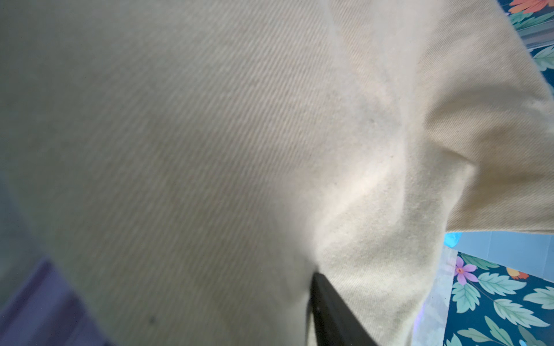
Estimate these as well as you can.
What's the range from the camera to point (302, 66)?
Options: 15.4 cm | 7.1 cm | 3.3 cm
=> 7.1 cm
How far is it from point (482, 248) over to point (302, 66)?
Options: 49.0 cm | 85.1 cm | 147.8 cm | 256.8 cm
=> 49.0 cm
How far is it from point (366, 233) over to point (335, 327)?
Options: 5.9 cm | 12.0 cm | 24.4 cm
=> 5.9 cm
